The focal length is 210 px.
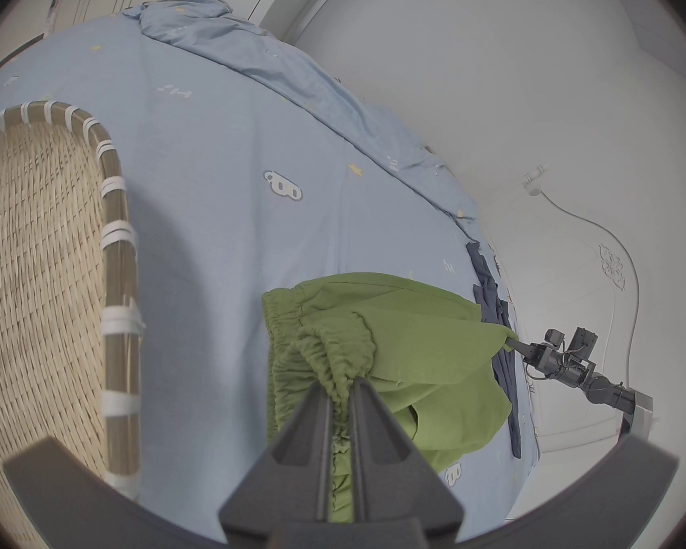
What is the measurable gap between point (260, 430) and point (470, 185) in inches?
70.23

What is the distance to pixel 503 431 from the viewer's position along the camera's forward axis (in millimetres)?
359

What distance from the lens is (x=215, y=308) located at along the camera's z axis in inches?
5.32

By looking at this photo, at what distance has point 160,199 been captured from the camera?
133mm

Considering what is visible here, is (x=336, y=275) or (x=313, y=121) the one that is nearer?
(x=336, y=275)

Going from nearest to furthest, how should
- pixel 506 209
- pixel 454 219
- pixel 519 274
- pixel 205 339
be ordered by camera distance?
1. pixel 205 339
2. pixel 454 219
3. pixel 519 274
4. pixel 506 209

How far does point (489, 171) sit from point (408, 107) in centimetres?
71.7

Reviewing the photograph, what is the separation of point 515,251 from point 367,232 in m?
1.096

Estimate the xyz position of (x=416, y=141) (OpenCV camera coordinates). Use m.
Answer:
(0.265, -0.477, 0.652)

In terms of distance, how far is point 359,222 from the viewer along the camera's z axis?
301 millimetres

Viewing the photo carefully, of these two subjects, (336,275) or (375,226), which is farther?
(375,226)

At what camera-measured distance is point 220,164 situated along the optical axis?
0.186 m

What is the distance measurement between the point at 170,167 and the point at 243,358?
0.186 meters

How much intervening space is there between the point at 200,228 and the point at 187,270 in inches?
1.55

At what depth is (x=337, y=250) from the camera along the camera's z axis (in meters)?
0.244

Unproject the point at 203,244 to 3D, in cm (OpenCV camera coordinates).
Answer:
(-11.1, -2.4, 14.7)

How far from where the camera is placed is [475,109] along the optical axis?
1.052 metres

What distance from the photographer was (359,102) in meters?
0.430

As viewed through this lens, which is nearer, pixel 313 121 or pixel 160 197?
pixel 160 197

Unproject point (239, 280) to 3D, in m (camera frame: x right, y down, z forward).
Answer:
(-0.082, 0.005, 0.156)

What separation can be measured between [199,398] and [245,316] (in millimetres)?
67

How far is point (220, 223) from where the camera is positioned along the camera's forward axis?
16.3 cm

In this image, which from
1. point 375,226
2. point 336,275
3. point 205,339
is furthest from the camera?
point 375,226
